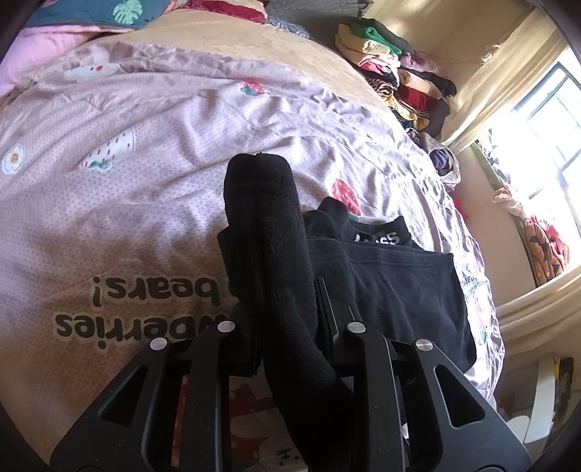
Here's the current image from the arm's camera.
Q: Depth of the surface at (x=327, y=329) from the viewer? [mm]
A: Approx. 79 mm
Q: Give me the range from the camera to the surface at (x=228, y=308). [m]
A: Approx. 0.16 m
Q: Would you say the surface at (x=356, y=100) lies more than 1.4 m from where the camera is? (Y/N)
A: N
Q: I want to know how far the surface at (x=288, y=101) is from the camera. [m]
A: Approx. 0.36 m
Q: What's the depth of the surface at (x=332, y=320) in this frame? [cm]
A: Approx. 8 cm
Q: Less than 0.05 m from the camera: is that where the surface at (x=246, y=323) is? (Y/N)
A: N
